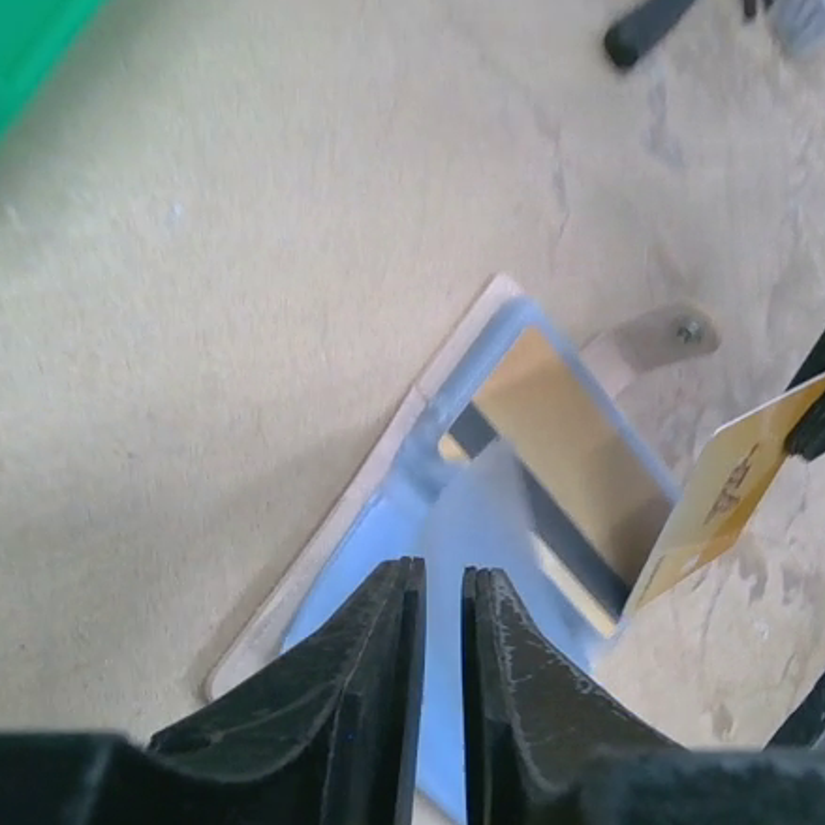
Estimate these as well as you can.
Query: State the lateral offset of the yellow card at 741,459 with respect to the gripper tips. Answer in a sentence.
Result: I'd say 77 mm to the right.
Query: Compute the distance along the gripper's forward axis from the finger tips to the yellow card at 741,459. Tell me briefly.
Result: About 64 mm, forward only.
